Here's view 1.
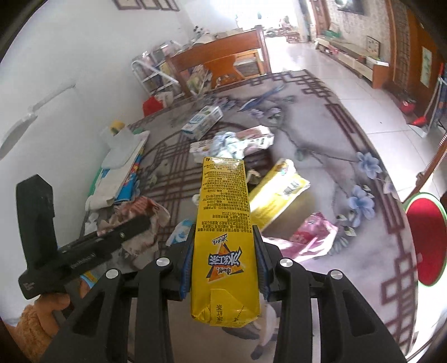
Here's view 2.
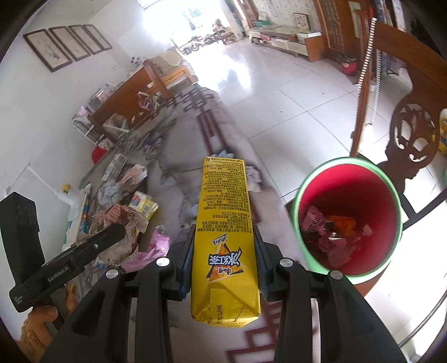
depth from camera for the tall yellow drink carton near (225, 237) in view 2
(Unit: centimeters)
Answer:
around 10.0 cm
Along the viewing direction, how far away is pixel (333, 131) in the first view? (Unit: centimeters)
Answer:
around 30.9 cm
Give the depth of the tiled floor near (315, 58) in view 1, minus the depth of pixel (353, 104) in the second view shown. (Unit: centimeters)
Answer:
104.1 cm
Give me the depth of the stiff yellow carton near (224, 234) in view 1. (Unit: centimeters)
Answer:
around 10.1 cm
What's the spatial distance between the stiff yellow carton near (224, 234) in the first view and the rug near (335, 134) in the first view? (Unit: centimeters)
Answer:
around 34.9 cm
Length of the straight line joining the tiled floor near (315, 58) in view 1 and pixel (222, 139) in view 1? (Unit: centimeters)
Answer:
around 339.9 cm
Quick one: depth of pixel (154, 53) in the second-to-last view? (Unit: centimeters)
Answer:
around 91.3 cm
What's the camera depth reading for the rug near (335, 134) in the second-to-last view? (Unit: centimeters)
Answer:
around 30.4 cm
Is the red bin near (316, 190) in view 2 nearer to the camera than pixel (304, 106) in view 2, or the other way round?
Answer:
the red bin near (316, 190) in view 2
